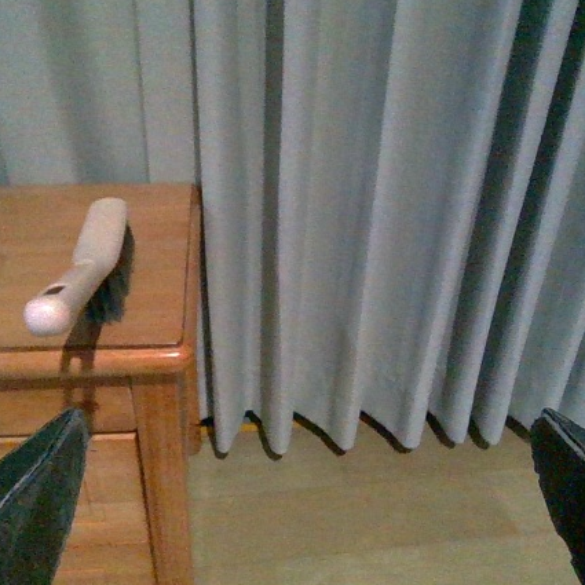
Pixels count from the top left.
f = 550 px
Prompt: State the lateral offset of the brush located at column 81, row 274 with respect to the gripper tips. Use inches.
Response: left 5.5 inches

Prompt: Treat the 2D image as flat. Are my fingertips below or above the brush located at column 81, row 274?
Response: below

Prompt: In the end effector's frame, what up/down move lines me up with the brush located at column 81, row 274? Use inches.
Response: down 4.4 inches

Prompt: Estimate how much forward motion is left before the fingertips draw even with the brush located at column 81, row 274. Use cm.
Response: 28.6 centimeters

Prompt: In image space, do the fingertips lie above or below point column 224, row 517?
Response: above

